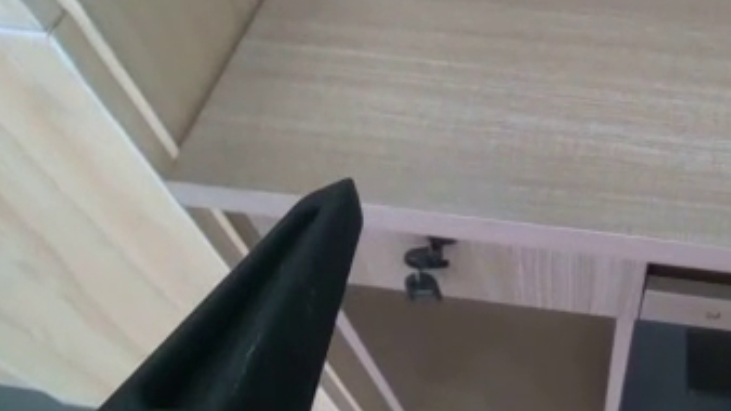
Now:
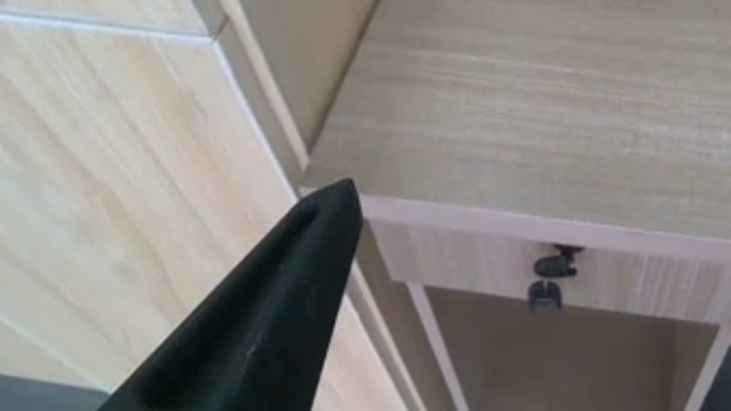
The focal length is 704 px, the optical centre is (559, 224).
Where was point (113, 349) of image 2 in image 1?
[37, 347]
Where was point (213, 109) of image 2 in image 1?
[67, 104]
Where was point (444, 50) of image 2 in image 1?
[323, 45]
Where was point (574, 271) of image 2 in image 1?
[446, 263]
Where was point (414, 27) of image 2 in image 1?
[296, 22]
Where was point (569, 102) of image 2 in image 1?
[442, 95]
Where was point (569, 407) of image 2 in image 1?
[506, 403]
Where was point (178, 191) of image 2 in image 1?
[57, 187]
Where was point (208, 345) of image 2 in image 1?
on the gripper
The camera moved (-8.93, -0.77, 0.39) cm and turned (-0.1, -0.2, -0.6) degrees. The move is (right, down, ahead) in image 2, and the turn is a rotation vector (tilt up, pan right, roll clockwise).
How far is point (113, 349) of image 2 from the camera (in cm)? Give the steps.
In image 1: (37, 347)
Lens distortion: small
Without the rotation = (37, 347) rotated by (0.1, 0.2, 0.6) degrees = (40, 340)
Disparity in x = 40 - 113 = -73 px
Pixels from centre = 40 - 559 = -519 px
Depth = (focal length * move right - pixels from centre * move ahead) / disparity = (704 * (-8.93) - (-519) * 0.39) / (-73) = (-6286.72 - (-202.41)) / (-73) = -6084.31 / (-73) = 83.3 cm
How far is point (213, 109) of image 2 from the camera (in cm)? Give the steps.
In image 1: (67, 104)
Lens distortion: small
Without the rotation = (67, 104) rotated by (0.1, 0.2, 0.6) degrees = (72, 98)
Disparity in x = 72 - 213 = -141 px
Pixels from centre = 72 - 559 = -487 px
Depth = (focal length * move right - pixels from centre * move ahead) / disparity = (704 * (-8.93) - (-487) * 0.39) / (-141) = (-6286.72 - (-189.93)) / (-141) = -6096.79 / (-141) = 43.2 cm
